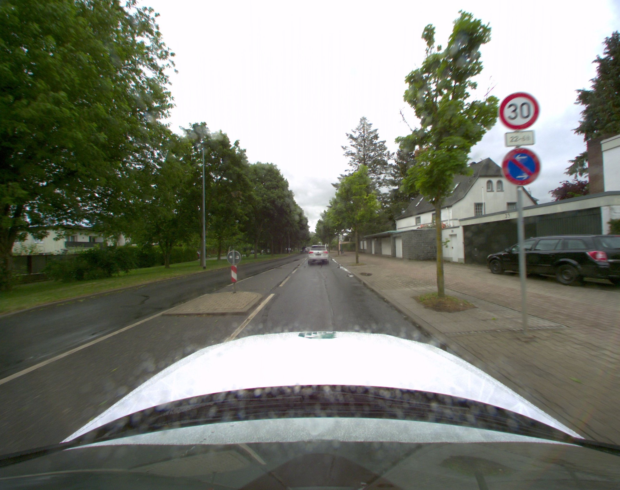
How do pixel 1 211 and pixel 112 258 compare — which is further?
pixel 112 258

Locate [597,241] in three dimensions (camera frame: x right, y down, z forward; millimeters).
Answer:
(7581, -58, 6205)

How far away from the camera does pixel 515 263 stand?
8.46m

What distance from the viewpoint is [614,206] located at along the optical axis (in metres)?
7.81

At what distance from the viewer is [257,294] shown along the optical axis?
22.6ft

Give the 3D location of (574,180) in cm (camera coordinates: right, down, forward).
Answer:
(2543, -604, 2270)

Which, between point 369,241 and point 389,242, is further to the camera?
point 369,241

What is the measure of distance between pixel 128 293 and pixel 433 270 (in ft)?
41.1

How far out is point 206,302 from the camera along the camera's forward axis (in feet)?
19.9

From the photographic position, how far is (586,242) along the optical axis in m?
6.42

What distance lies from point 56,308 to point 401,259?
61.5ft

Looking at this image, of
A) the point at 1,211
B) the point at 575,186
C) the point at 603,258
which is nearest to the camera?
the point at 603,258

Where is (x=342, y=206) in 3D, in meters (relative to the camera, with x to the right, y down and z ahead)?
(2.15, -2.87, 17.98)

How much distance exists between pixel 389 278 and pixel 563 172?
23359 mm

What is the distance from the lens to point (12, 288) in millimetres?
11233

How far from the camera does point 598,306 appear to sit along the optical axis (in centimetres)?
461

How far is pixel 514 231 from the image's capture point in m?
11.6

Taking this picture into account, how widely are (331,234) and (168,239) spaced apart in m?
39.6

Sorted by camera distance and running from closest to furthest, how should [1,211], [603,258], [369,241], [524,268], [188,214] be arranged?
[603,258]
[524,268]
[1,211]
[188,214]
[369,241]

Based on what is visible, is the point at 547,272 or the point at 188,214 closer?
the point at 547,272

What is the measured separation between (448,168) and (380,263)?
12533 millimetres

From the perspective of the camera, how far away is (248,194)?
19945mm

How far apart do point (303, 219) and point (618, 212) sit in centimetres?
4651
